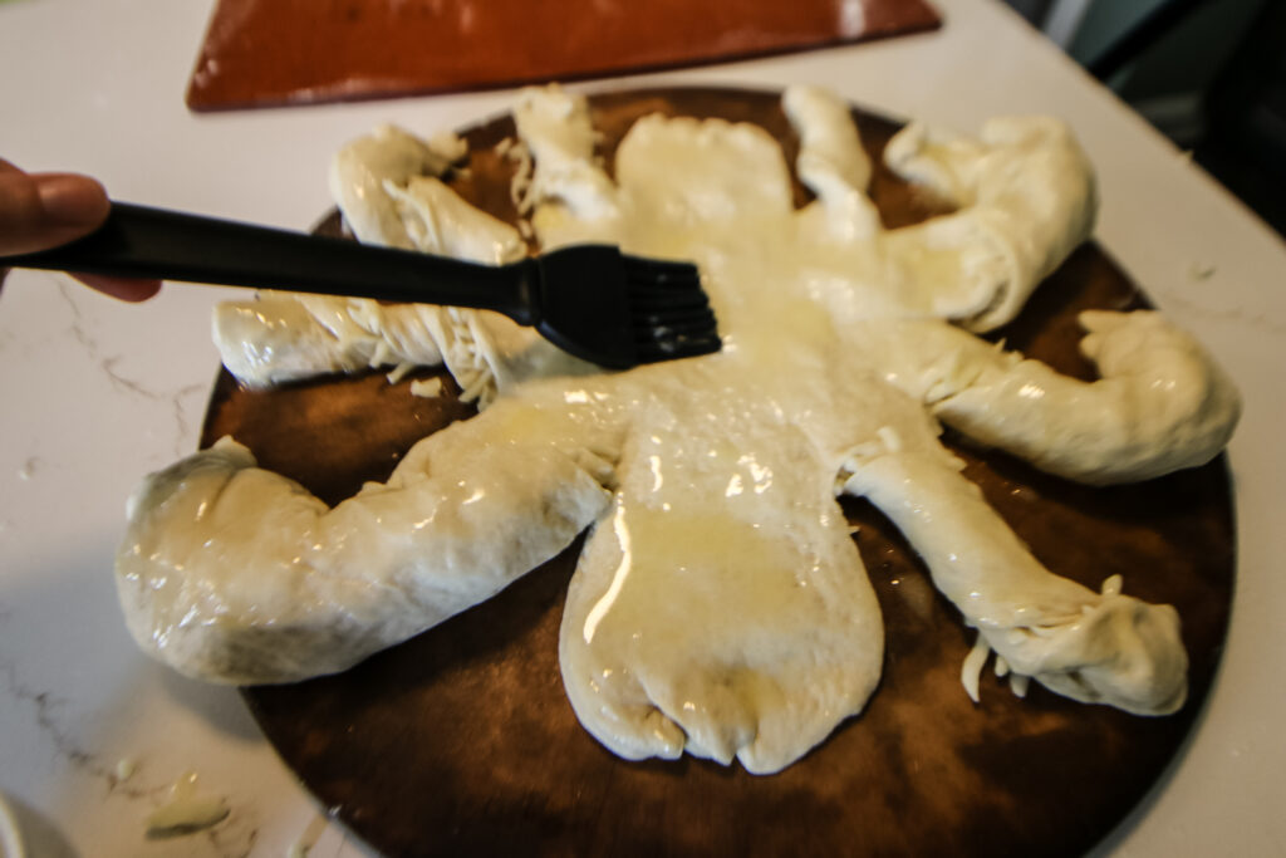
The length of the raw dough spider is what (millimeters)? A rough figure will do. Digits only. 350
